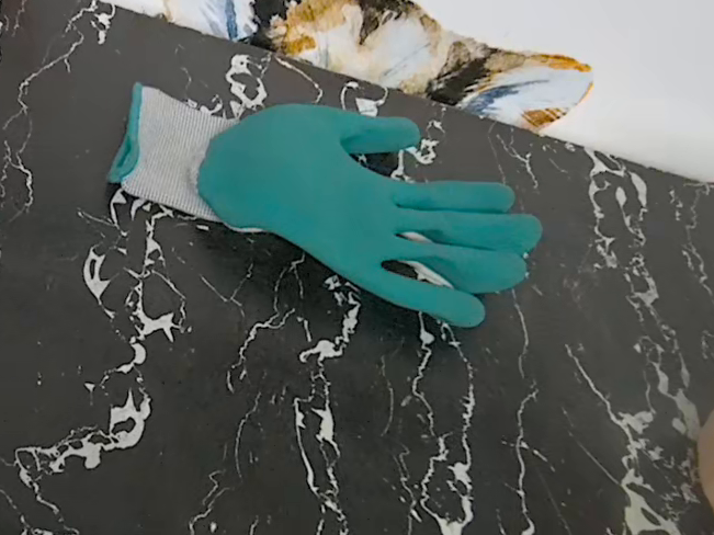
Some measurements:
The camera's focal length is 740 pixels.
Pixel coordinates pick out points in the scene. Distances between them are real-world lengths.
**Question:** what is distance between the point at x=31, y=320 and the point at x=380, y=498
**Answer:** In the real scene, the point at x=31, y=320 and the point at x=380, y=498 are separated by 17.3 cm, point to point.

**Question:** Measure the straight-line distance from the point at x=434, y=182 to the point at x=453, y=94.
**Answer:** From the point at x=434, y=182 to the point at x=453, y=94 it is 12.5 cm.

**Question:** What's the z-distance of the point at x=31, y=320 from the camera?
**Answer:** From the viewpoint of this photo, the point at x=31, y=320 is 30.8 cm away.

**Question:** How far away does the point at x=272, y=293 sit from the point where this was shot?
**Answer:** The range from the camera to the point at x=272, y=293 is 37.3 cm.

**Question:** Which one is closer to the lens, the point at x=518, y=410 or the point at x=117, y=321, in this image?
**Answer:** Of the point at x=518, y=410 and the point at x=117, y=321, the shallower in depth is the point at x=117, y=321.

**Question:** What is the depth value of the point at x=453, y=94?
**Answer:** From the viewpoint of this photo, the point at x=453, y=94 is 55.5 cm away.

